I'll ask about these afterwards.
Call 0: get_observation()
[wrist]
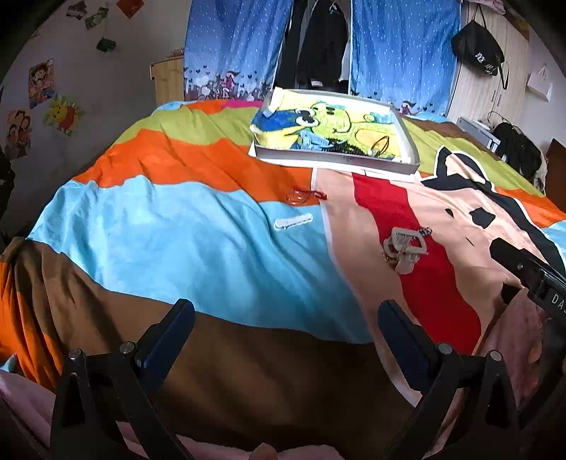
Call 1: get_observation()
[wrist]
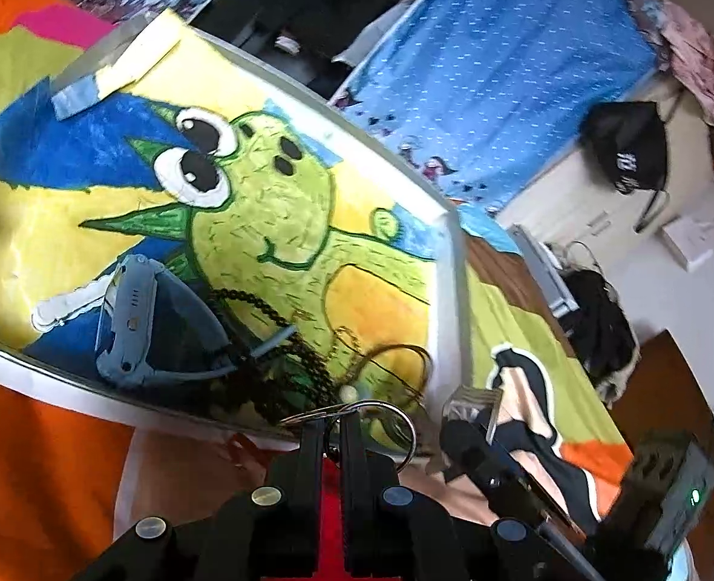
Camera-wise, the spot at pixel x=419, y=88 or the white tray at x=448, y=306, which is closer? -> The white tray at x=448, y=306.
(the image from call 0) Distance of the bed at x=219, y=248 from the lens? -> 23.0cm.
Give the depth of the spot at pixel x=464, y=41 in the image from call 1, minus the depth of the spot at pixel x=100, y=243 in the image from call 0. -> 59.9cm.
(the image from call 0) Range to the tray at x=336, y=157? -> 38.6cm.
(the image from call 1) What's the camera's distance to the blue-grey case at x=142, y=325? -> 12.9cm.
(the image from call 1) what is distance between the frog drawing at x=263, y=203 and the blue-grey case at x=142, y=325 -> 13.8cm.
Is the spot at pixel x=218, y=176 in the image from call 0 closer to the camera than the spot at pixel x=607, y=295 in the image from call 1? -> Yes.
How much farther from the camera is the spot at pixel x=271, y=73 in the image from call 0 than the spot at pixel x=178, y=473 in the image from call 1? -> 80.0cm.
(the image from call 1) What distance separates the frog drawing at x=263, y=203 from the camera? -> 24.4cm.
